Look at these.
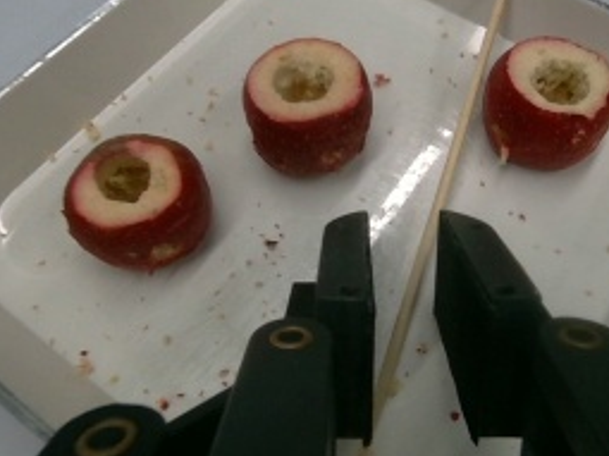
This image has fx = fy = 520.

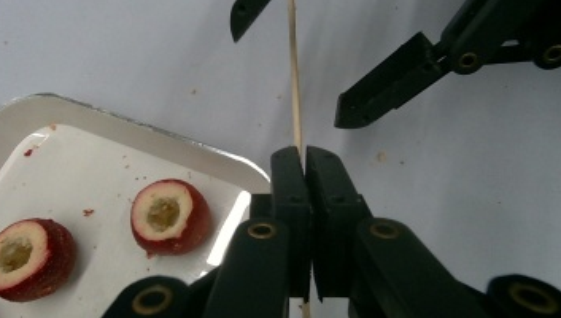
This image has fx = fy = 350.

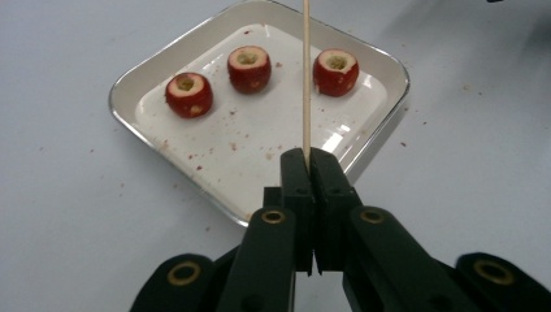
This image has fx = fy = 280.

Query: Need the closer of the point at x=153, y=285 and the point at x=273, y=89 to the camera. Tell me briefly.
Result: The point at x=153, y=285 sits closer.
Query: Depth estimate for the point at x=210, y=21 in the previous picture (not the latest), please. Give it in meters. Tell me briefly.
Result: Depth: 0.195 m.
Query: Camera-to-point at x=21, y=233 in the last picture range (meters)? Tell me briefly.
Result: Depth: 0.147 m.
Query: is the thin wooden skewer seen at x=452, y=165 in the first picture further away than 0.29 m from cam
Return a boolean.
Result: false
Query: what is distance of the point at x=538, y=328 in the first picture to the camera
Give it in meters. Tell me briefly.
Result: Roughly 0.062 m.
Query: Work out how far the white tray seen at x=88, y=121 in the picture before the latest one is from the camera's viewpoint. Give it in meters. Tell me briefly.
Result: Roughly 0.161 m.
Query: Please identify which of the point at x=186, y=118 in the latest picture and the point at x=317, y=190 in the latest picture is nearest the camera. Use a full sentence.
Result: The point at x=317, y=190 in the latest picture is the nearer one.
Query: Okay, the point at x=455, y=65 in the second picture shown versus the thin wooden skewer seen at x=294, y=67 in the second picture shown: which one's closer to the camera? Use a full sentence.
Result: The point at x=455, y=65 in the second picture shown is closer to the camera.
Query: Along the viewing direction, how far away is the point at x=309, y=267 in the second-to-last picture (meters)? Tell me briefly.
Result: Maybe 0.078 m.
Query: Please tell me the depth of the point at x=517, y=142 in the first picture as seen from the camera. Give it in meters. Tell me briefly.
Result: Roughly 0.115 m.
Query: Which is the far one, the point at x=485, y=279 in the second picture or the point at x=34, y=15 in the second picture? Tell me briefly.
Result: Looks like the point at x=34, y=15 in the second picture.
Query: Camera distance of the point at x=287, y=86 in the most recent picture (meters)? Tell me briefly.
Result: 0.197 m from the camera.
